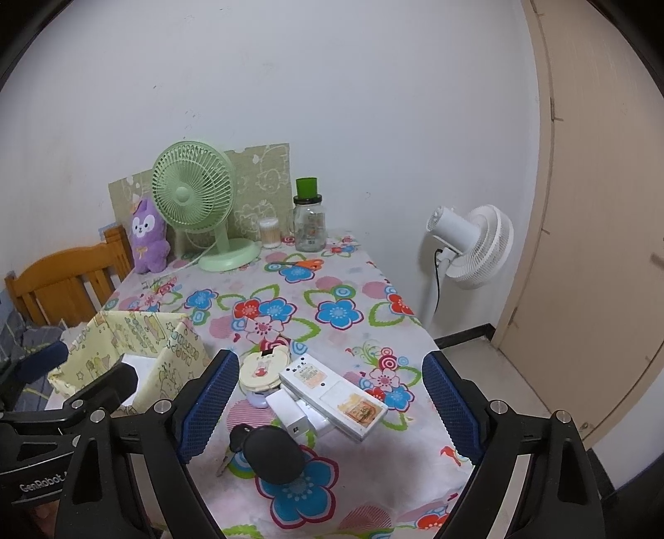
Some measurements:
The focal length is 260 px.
Give me the depth of the yellow fabric box. (in millimeters)
296 millimeters
Is the camera more than 400 millimeters away from pixel <122, 269>? (yes/no)
yes
Find a white floor fan and give the pixel.
<473, 245>
Point to the black disc, then give the depth in millimeters.
<274, 454>, 210 millimeters
Point to the round cartoon compact.
<264, 369>
